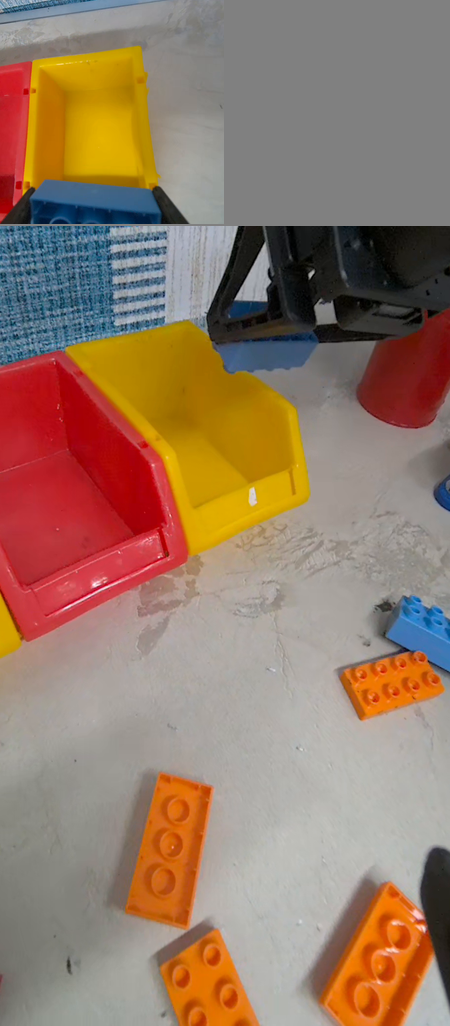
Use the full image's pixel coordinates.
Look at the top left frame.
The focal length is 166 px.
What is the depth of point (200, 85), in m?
0.218
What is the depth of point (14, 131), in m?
0.256
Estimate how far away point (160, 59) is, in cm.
23.7
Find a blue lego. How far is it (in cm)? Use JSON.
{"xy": [93, 214], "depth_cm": 7.7}
